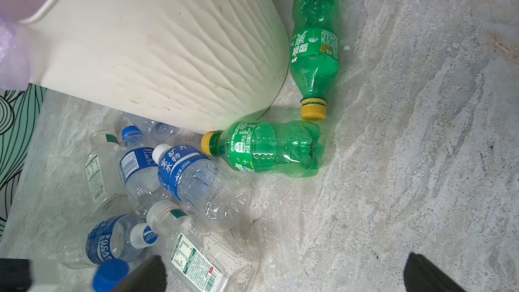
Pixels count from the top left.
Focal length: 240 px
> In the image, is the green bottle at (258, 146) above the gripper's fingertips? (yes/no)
Yes
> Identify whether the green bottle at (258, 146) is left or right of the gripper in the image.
Left
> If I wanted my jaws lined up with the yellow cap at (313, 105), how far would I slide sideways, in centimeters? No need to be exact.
Right 4 cm
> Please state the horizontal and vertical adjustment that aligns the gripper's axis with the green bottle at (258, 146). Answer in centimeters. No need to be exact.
Left 2 cm / down 5 cm
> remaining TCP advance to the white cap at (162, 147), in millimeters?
250 mm
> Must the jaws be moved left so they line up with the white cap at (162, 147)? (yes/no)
Yes
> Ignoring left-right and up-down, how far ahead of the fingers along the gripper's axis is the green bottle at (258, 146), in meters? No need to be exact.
0.18 m
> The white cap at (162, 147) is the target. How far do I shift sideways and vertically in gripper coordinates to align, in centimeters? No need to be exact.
Left 17 cm / down 10 cm
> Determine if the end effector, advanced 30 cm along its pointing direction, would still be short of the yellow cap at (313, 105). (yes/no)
No
